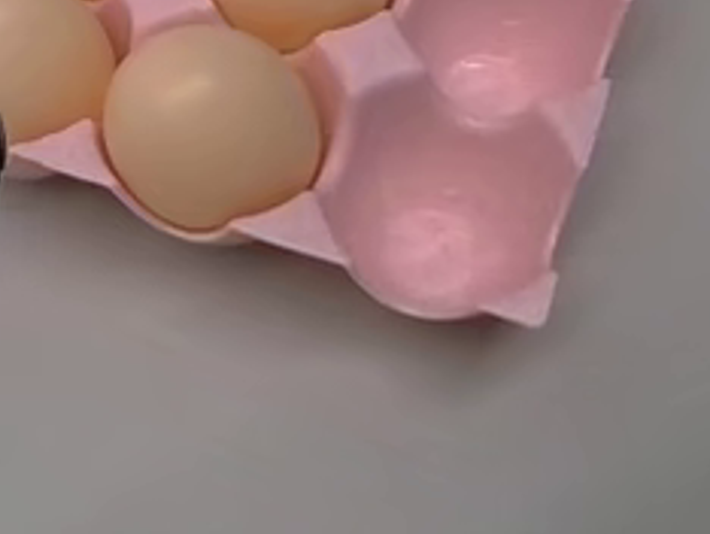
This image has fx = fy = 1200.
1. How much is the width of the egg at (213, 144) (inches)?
~1.5 in
